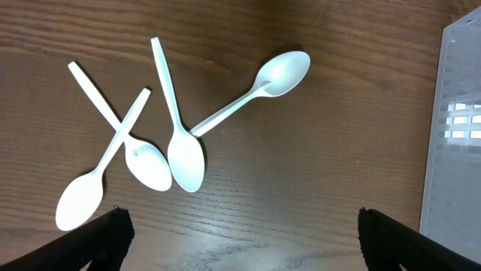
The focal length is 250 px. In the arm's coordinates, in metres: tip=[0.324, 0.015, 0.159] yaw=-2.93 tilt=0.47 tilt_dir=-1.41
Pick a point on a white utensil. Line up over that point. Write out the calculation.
White utensil: at (184, 151)
Spot straight below the gripper: (237, 168)
Gap right in the image ≈ -0.055 m
Gap up in the image ≈ 0.018 m
Image right, in the arm's axes = (cos(yaw), sin(yaw)) = (cos(-2.93), sin(-2.93)) = (-0.978, -0.210)
Image up, in the arm's axes = (-sin(yaw), cos(yaw)) = (0.210, -0.978)
Move = gap right * image right + gap up * image up = -0.055 * (-0.978, -0.210) + 0.018 * (0.210, -0.978) = (0.058, -0.006) m
New position = tip + move = (0.324, 0.015) + (0.058, -0.006) = (0.382, 0.009) m
Distance to move = sqrt(0.058^2 + (-0.006)^2) = 0.058 m
Lined up before moving (within 0.02 m)? 0.058 >= 0.02, so no
